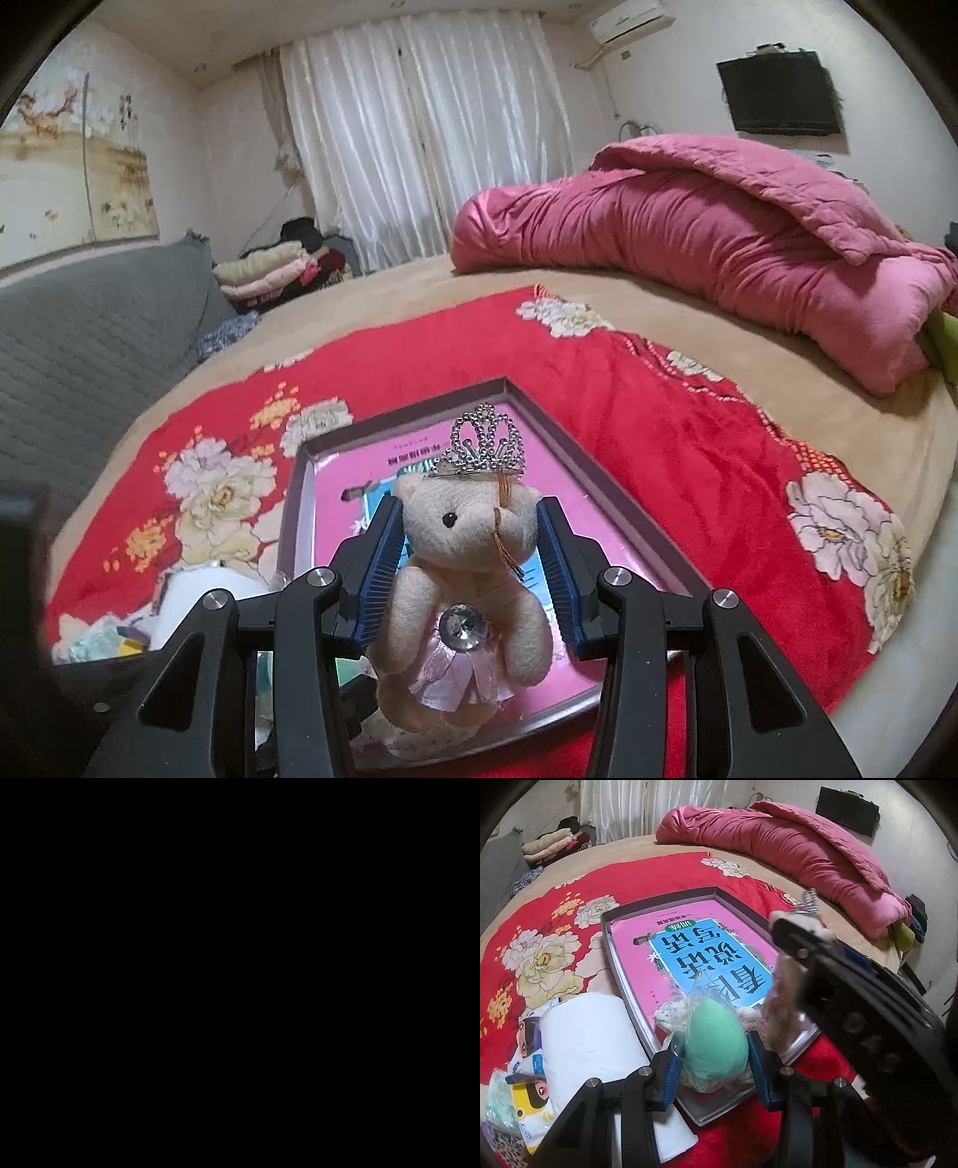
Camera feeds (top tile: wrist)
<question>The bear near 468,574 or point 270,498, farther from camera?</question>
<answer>Point 270,498</answer>
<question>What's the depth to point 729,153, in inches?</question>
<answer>Roughly 15 in</answer>
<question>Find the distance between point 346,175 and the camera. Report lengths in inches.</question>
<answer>Roughly 87 in</answer>
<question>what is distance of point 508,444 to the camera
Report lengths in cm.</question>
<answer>Roughly 13 cm</answer>
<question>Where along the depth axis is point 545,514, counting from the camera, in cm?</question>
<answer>Roughly 11 cm</answer>
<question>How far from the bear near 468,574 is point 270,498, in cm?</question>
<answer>Roughly 30 cm</answer>
